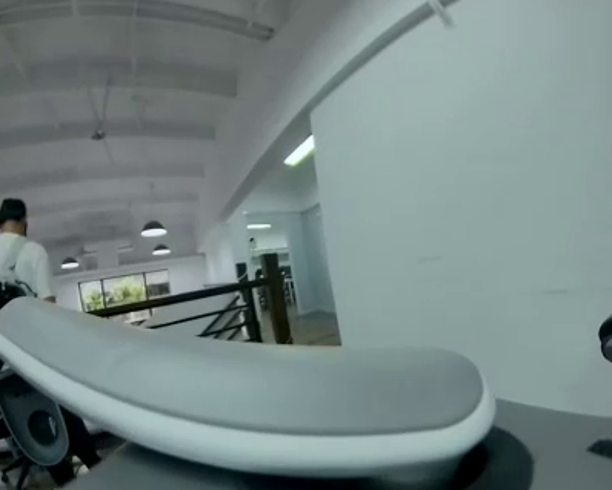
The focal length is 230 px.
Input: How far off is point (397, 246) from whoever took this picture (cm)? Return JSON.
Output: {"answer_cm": 97.2}
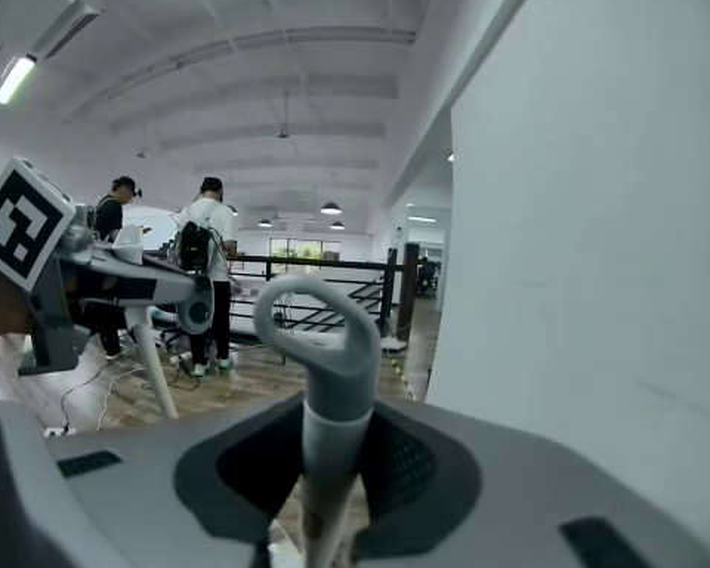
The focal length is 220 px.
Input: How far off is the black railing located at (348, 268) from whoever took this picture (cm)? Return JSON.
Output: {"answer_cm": 249.4}
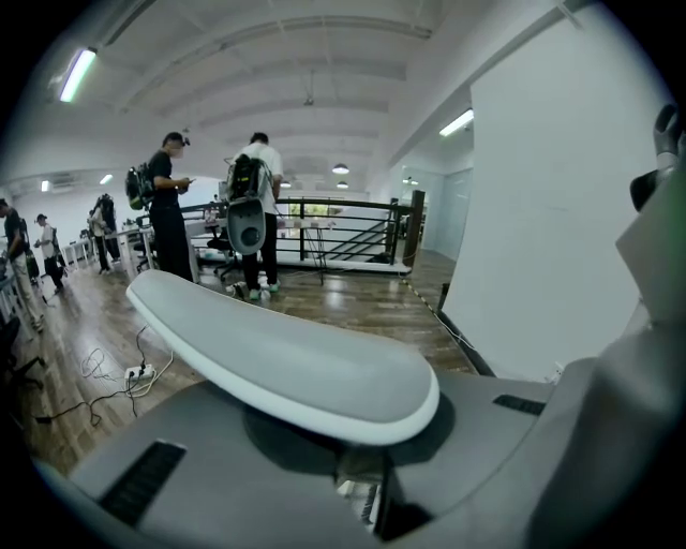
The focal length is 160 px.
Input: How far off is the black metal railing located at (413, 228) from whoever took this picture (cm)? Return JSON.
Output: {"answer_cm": 219.3}
